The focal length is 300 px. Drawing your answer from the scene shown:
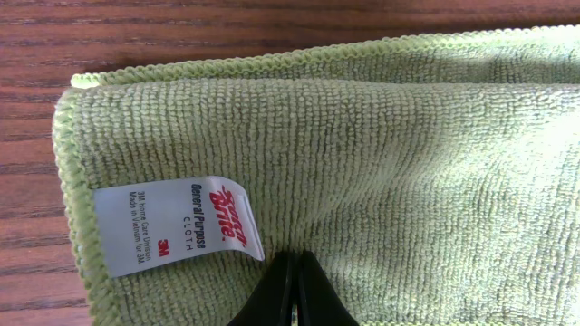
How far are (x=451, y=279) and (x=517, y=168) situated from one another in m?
0.04

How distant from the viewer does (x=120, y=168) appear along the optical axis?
0.08 metres

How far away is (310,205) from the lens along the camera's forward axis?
0.09m

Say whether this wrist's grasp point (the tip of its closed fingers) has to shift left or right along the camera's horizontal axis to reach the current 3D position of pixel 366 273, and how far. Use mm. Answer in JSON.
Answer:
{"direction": "right", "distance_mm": 25}

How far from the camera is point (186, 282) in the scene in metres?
0.08

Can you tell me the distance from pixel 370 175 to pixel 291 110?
3.0cm

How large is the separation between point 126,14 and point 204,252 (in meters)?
0.07

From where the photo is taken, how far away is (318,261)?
0.09m

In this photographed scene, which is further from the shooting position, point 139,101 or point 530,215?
point 530,215

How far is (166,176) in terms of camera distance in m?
0.08

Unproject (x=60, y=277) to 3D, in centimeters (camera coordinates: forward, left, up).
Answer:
(8.9, 7.1, -3.5)

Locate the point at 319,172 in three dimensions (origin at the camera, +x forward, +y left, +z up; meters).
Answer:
(0.082, -0.007, -0.002)

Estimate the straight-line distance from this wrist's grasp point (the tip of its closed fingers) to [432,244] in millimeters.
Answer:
47

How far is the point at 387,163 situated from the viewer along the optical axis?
3.34 inches

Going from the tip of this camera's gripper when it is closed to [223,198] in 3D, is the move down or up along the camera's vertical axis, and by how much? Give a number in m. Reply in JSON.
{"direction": "up", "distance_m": 0.024}

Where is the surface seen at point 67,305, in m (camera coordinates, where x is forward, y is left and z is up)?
(0.089, 0.069, -0.043)

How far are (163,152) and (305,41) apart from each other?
0.178ft

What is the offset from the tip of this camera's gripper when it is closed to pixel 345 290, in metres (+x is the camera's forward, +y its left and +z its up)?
(-0.001, -0.018, -0.007)

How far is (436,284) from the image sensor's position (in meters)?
0.10

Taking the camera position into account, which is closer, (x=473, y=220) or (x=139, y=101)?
(x=139, y=101)

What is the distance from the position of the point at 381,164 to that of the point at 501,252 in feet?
0.19

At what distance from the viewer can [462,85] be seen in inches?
3.41

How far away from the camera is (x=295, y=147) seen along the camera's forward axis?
0.08 m

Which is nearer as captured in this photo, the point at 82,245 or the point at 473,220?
the point at 82,245

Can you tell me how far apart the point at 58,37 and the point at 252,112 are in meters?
0.06
